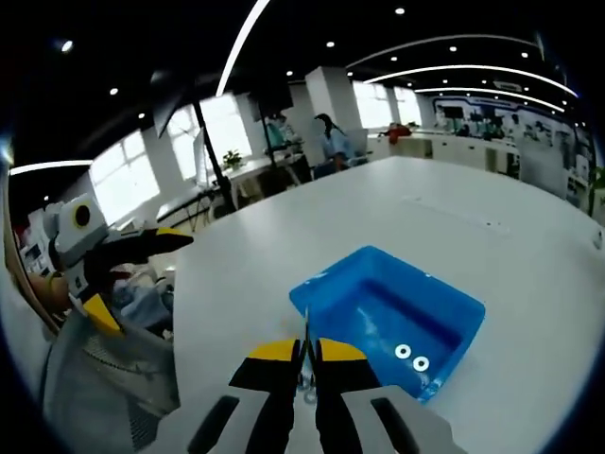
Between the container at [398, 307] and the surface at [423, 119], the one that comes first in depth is the container at [398, 307].
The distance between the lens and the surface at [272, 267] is 35.0 centimeters.
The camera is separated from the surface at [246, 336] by 22.9 centimeters.
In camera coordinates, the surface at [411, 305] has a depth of 19.9 centimeters.
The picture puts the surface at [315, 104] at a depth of 335.1 centimeters.
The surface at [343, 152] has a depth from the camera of 200.4 centimeters.
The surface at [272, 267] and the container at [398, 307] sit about 22.2 centimeters from each other.
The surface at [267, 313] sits 25.8 centimeters from the camera.
